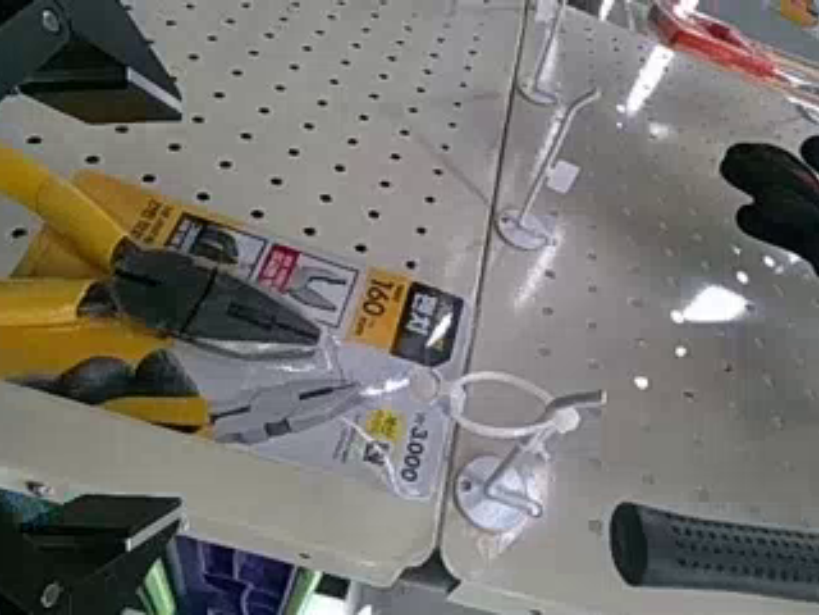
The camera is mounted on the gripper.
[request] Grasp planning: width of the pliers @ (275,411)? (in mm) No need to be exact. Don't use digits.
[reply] fourteen millimetres
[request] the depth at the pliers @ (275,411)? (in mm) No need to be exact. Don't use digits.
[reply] one hundred fifty-eight millimetres
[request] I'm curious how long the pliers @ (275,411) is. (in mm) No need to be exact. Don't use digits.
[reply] forty-two millimetres
